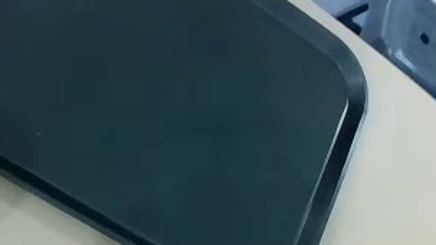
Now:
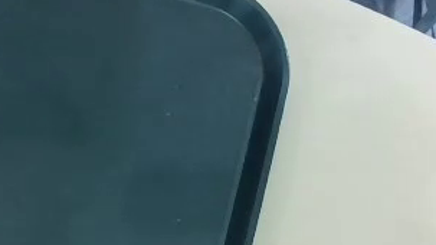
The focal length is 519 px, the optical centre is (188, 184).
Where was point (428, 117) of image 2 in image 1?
out of view
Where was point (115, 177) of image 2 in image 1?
[249, 141]
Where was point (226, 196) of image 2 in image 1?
[314, 174]
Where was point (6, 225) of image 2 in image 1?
[168, 152]
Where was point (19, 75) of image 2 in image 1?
[195, 52]
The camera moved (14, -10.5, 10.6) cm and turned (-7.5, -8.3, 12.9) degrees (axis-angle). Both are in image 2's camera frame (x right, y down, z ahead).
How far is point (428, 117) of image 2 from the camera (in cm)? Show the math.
Same point in image 1: out of view, so can't triangulate
Depth: about 34.7 cm
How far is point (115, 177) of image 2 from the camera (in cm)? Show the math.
Same point in image 1: (249, 141)
Lens distortion: small
With the camera's turn undone = (249, 141) rotated by (7.5, 8.3, -12.9) degrees = (309, 48)
Disparity in x = 309 - 115 = 194 px
Pixels from centre = 309 - 188 = 121 px
Depth = (focal length * move right - pixels from centre * move ahead) / disparity = (519 * 14 - 121 * 10.6) / 194 = (7266 - 1282.6) / 194 = 5983.4 / 194 = 30.8 cm
